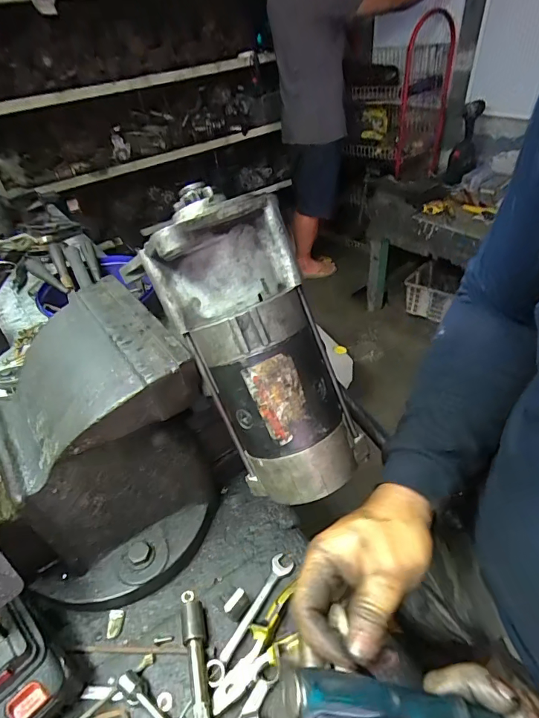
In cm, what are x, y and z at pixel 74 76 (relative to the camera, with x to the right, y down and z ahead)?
(-80.9, -116.9, 179.4)

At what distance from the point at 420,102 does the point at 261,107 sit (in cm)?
84.4

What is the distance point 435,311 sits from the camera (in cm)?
208.7

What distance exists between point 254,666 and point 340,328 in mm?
1812

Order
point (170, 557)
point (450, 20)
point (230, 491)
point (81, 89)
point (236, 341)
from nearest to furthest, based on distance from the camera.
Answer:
point (236, 341) → point (170, 557) → point (230, 491) → point (81, 89) → point (450, 20)

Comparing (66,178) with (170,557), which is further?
(66,178)

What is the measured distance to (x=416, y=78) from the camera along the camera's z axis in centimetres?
223.1

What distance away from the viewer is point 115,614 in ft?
1.472

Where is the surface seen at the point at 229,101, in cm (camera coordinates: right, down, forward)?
(-22.0, -139.3, 236.6)

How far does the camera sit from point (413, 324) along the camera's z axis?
219.5 cm

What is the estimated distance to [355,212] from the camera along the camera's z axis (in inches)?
107.05

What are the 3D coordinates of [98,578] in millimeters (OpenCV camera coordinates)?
(-193, 248, 458)

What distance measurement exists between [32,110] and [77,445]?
6.067 feet

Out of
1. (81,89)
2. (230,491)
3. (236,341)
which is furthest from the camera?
(81,89)

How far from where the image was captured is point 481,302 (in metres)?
0.387

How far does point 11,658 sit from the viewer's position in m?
0.339

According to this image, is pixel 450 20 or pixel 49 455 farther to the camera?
pixel 450 20

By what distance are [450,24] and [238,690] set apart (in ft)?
8.943

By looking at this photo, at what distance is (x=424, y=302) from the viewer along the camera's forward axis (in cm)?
206.2

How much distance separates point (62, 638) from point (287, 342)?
1.403ft

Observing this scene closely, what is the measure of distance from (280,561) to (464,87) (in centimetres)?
262.9

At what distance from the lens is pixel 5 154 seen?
1.815 m

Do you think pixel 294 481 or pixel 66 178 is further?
pixel 66 178
